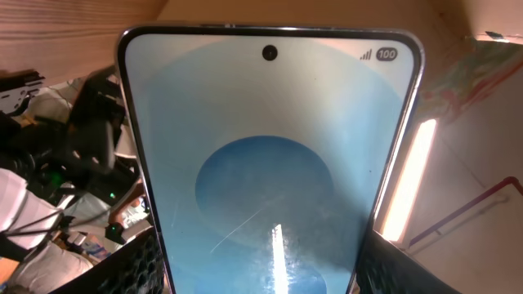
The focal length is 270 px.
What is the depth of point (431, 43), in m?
0.774
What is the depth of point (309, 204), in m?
0.078
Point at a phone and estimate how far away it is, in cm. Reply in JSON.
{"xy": [270, 107], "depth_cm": 6.5}
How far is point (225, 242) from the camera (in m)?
0.084
